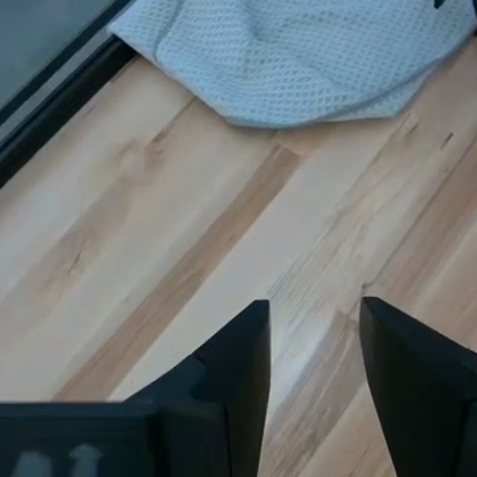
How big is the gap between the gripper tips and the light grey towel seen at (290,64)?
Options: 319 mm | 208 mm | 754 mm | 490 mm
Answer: 319 mm
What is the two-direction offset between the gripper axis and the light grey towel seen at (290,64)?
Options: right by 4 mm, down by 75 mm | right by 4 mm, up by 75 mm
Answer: right by 4 mm, up by 75 mm
